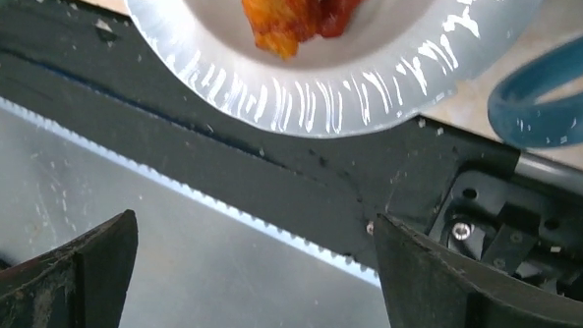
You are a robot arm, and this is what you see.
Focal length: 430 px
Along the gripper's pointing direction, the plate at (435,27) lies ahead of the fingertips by 66 mm.
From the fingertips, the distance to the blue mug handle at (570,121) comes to 99 mm.
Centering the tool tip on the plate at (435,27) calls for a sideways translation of 71 mm to the right.
